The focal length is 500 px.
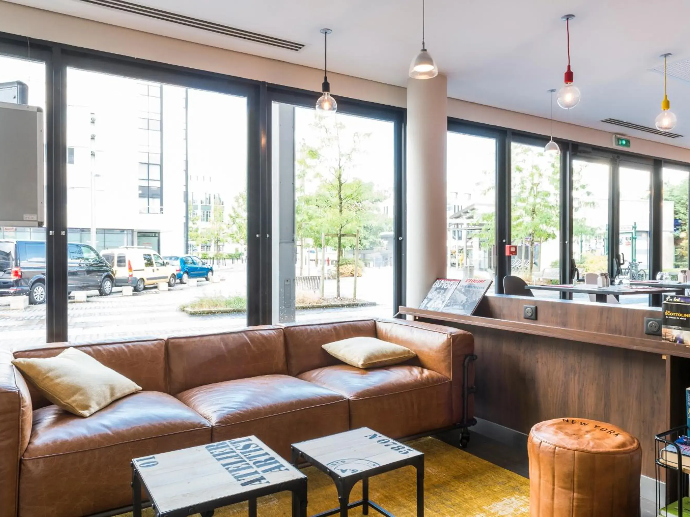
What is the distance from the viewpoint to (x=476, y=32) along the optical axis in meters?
4.03

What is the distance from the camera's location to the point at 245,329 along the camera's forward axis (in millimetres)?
3572

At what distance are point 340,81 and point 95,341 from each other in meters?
3.37

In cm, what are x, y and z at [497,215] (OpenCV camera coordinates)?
(190, -54, 625)

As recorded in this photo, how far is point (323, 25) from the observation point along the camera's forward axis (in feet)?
12.8

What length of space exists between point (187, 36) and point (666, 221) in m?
8.08

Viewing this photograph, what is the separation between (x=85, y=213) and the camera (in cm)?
386

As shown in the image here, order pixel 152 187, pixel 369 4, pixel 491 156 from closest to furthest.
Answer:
pixel 369 4, pixel 152 187, pixel 491 156

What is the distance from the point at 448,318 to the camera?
401 cm

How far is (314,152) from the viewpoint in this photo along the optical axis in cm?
501

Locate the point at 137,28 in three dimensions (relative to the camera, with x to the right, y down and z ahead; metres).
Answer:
(-1.64, -1.81, 3.92)

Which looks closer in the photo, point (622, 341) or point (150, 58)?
point (622, 341)

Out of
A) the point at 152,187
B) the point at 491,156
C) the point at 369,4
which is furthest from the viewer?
the point at 491,156

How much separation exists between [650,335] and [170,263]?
3.54m

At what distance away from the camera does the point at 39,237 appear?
12.0ft

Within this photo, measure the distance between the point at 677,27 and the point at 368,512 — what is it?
4.21 meters

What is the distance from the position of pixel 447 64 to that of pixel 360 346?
2836 mm

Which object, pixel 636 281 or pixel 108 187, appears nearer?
pixel 108 187

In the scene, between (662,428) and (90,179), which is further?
(90,179)

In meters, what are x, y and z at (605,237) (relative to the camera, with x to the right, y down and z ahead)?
(3.85, -0.31, 7.43)

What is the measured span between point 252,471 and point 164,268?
9.03 feet

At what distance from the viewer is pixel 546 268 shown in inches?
264

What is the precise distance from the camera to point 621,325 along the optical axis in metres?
3.08
